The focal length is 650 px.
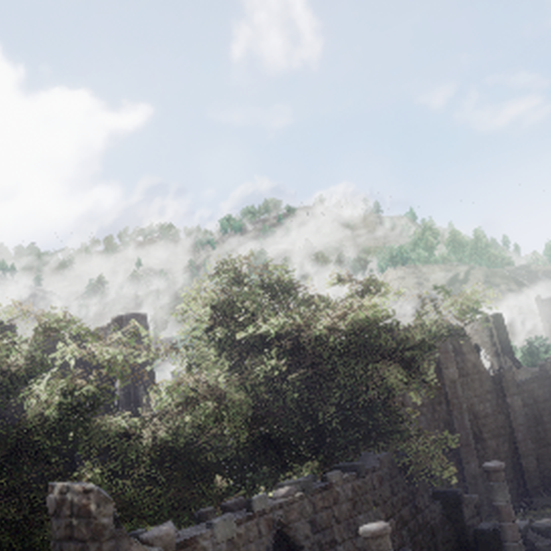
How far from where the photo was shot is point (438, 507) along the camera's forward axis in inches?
847

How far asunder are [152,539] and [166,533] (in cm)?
34

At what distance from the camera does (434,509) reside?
21284 mm

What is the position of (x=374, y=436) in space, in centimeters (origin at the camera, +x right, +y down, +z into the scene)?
(316, 492, 2149)

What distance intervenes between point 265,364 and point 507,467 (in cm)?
3256

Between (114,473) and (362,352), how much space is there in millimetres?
12908

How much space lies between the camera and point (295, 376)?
67.3ft

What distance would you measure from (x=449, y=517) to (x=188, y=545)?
1209 centimetres

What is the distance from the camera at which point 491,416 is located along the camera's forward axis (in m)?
46.5

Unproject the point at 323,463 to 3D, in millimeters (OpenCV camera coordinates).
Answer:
(1547, 5694, 21483)

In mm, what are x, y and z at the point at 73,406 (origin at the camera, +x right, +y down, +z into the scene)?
(-4646, 2891, 15668)

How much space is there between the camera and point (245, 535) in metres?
14.4

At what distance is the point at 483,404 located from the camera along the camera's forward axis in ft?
152

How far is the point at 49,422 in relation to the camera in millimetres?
15003

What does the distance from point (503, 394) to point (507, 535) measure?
2977 centimetres

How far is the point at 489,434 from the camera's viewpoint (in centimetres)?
4609

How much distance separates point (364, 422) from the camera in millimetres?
22650

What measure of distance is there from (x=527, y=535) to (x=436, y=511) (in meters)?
2.93
